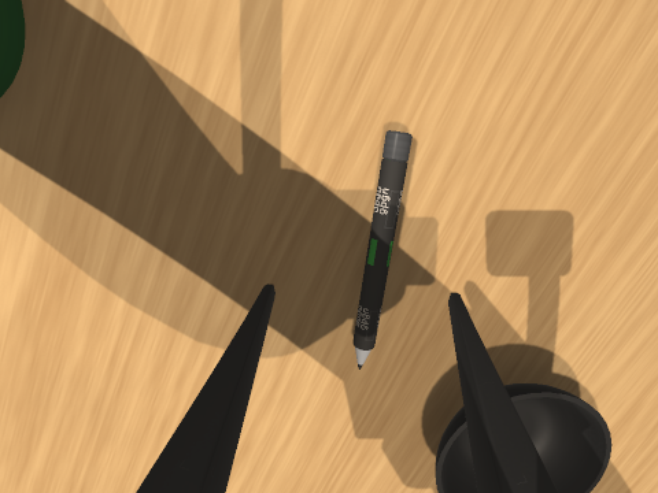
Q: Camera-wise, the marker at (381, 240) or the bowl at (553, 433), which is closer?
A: the marker
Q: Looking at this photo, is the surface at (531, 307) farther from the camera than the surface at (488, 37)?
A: yes
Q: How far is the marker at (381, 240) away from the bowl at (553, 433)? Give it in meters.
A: ~0.170 m
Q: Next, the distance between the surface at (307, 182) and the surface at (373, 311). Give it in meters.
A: ~0.070 m
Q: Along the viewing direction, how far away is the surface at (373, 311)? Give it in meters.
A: ~0.171 m
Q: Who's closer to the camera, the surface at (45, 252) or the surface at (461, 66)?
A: the surface at (461, 66)
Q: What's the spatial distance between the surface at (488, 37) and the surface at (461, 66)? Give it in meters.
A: ~0.016 m
